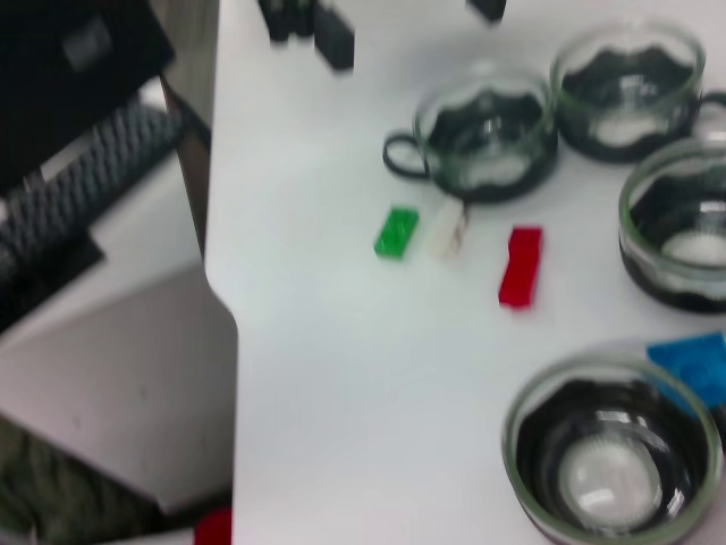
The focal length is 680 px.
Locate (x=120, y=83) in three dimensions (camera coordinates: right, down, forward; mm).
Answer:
(-315, -242, 875)

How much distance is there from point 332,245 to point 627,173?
0.562ft

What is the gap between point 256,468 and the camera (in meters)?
0.35

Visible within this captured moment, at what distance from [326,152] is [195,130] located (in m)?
0.60

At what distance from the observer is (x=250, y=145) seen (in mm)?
491

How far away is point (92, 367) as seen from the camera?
2.834ft

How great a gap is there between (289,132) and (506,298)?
0.713ft

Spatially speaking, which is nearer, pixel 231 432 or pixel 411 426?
pixel 411 426

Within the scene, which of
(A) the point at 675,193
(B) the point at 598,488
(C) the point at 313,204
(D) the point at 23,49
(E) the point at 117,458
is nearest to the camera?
(B) the point at 598,488

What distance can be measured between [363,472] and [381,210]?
161mm

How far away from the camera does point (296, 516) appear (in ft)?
1.08

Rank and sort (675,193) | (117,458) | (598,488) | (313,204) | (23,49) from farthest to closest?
(117,458)
(23,49)
(313,204)
(675,193)
(598,488)

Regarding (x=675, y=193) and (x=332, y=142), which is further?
(x=332, y=142)

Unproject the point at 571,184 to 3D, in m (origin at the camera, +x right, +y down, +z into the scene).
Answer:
(0.112, -0.050, 0.384)

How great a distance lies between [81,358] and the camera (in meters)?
0.85

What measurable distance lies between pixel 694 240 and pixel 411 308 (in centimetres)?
14.5

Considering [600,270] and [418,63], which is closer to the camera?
[600,270]

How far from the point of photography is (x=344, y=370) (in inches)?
14.30

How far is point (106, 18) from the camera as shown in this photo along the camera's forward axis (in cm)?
78.3

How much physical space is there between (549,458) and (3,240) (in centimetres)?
88.4

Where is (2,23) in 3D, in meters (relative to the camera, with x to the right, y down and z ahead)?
(-0.375, -0.257, 0.706)

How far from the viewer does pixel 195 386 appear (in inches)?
36.83

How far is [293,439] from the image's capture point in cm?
35.1
